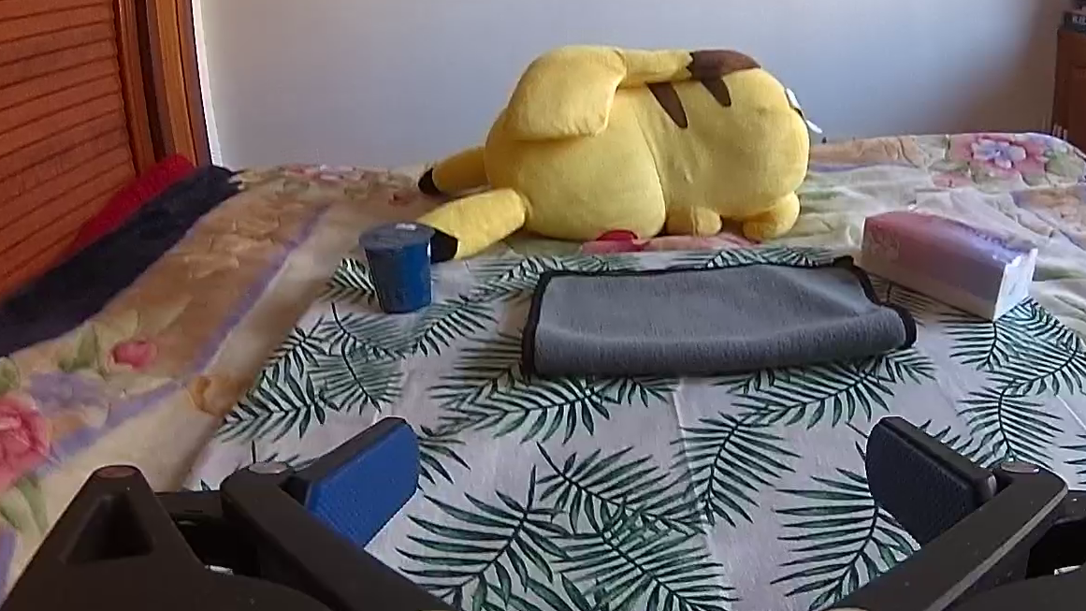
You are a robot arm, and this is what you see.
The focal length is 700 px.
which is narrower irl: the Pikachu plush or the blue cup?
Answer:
the blue cup
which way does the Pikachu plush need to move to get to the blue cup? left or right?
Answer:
left
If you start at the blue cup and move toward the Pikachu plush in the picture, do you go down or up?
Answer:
up
